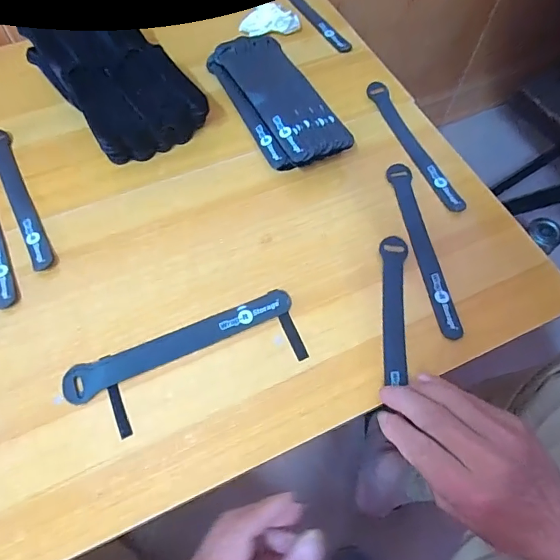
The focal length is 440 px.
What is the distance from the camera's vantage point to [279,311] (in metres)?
0.398

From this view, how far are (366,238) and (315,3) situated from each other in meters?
0.393

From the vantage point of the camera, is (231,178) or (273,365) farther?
(231,178)

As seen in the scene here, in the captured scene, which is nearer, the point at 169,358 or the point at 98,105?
the point at 169,358

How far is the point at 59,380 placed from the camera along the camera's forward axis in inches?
14.37

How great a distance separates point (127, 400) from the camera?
0.359 m

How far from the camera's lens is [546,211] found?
3.601 feet

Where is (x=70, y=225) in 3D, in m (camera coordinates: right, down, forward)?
(-0.210, -0.055, 0.442)

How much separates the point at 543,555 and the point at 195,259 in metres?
0.346

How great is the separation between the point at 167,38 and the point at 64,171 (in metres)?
0.242

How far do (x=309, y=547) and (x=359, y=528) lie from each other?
0.518 m

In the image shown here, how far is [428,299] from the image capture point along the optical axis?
408 millimetres

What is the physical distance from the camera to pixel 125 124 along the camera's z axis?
456 millimetres

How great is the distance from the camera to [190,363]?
14.71 inches

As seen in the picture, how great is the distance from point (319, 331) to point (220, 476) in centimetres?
14.4

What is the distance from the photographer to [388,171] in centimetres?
47.8

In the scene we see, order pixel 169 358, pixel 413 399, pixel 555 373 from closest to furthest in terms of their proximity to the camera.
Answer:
pixel 413 399
pixel 169 358
pixel 555 373

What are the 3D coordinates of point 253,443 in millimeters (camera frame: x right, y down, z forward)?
(-21, 131, 353)

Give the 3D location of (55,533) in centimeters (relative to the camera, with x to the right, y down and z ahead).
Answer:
(-16.1, 18.1, 31.5)

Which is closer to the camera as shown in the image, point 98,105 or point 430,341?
point 430,341

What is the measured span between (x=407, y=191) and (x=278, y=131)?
0.152 metres

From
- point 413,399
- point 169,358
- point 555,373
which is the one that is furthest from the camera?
point 555,373

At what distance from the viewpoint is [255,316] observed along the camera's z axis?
1.292 ft
